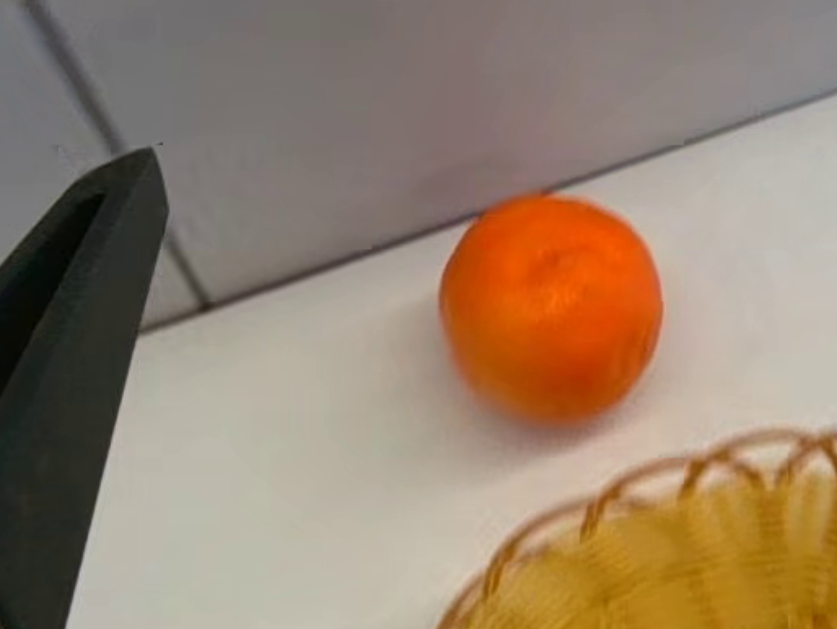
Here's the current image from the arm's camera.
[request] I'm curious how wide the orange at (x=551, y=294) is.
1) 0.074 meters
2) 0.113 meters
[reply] 1
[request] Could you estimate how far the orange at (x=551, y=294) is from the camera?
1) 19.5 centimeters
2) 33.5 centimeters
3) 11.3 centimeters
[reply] 2
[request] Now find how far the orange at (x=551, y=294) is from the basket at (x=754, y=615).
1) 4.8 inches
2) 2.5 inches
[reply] 1
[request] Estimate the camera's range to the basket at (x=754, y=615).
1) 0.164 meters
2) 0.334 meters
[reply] 2
